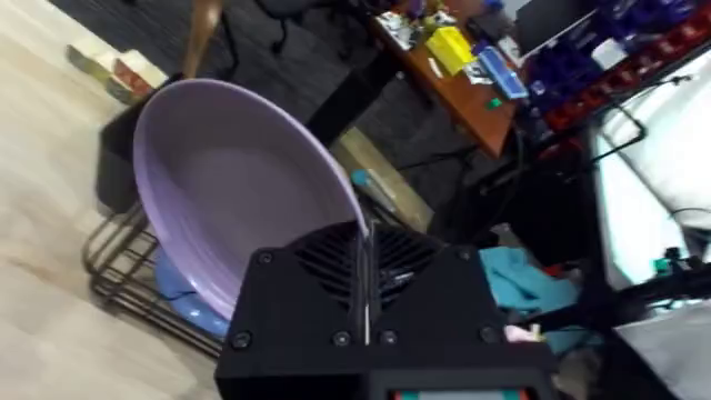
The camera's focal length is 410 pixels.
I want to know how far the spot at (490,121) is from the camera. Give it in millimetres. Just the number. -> 1682
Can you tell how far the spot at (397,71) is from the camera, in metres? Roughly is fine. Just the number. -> 1.64
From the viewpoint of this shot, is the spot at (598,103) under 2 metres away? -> No.
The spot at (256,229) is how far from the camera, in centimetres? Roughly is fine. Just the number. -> 22
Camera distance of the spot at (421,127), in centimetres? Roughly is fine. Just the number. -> 317
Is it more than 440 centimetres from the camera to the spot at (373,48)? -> No.
